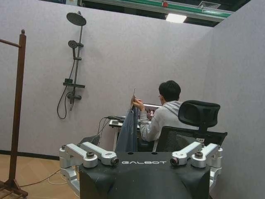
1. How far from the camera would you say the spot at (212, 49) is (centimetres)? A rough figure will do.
About 221 centimetres from the camera.
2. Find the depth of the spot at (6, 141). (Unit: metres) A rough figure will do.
2.28 metres, roughly.
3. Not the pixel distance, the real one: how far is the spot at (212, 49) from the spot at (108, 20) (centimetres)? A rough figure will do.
About 149 centimetres, straight-line.
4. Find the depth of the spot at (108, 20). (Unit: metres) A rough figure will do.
Close to 2.22 metres.
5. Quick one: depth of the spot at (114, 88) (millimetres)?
Its depth is about 2290 millimetres.
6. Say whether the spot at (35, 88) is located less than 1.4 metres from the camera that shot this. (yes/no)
No
